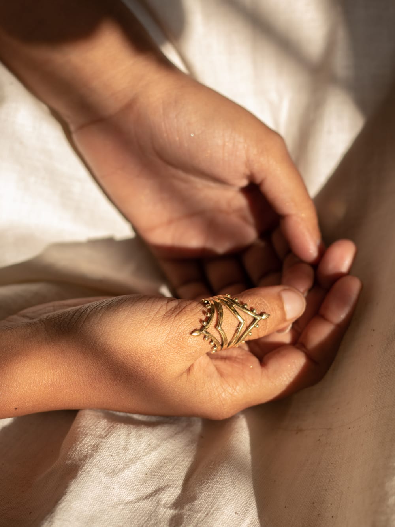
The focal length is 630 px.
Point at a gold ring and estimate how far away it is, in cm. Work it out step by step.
Location: (235, 311)
Edges: (192, 331), (268, 313)
Size in the image = sqrt((268 - 192)**2 + (331 - 313)**2) = 78 px
Real size ~ 3.5 cm
Depth = focal length * real size / size in the image = 630 * 3.5 / 78 = 28.3 cm
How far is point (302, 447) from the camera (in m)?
0.28
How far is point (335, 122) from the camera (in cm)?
35.8
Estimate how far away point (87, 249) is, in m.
0.37
